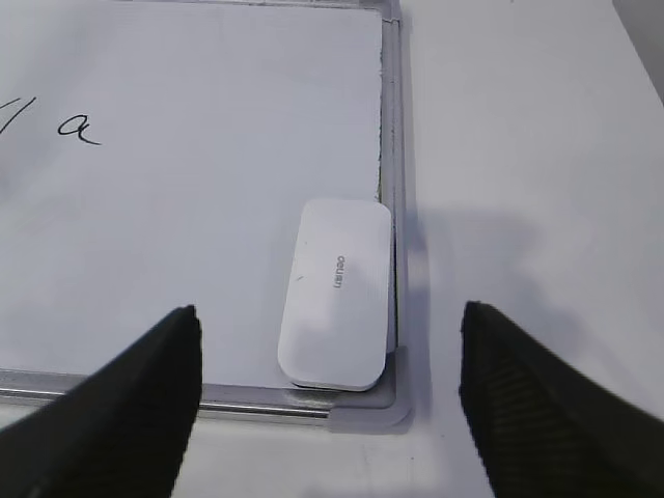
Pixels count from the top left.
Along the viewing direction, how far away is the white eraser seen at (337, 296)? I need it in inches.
12 inches
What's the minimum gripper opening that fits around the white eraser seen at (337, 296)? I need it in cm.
6 centimeters
